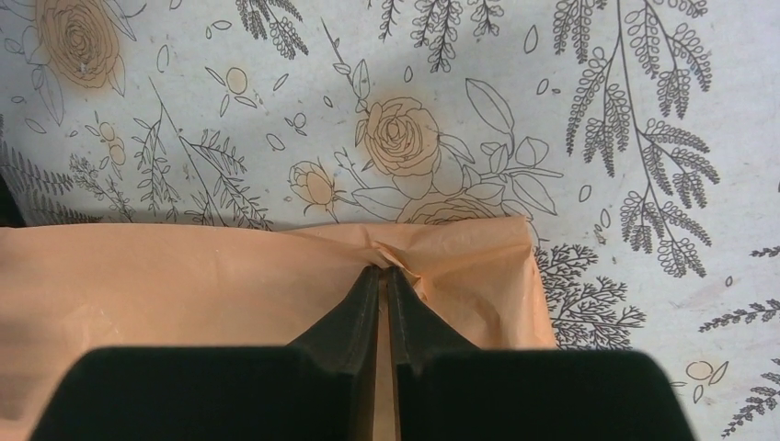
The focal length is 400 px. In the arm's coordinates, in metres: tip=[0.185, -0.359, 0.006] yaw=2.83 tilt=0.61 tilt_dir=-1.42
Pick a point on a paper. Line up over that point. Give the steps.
Paper: at (107, 284)
Spot straight below the gripper: (388, 271)
Error right in the image ~ -0.147 m
Error up in the image ~ -0.026 m
Image right, in the arm's axes = (cos(yaw), sin(yaw)) = (cos(2.83), sin(2.83)) = (-0.952, 0.307)
Image up, in the arm's axes = (-sin(yaw), cos(yaw)) = (-0.307, -0.952)
Move = error right * image right + error up * image up = -0.147 * (-0.952, 0.307) + (-0.026) * (-0.307, -0.952) = (0.148, -0.020) m
New position = tip + move = (0.185, -0.359) + (0.148, -0.020) = (0.333, -0.379) m
Distance to move = sqrt(0.148**2 + (-0.020)**2) = 0.149 m
Lined up already (within 0.02 m)? 0.149 >= 0.02, so no
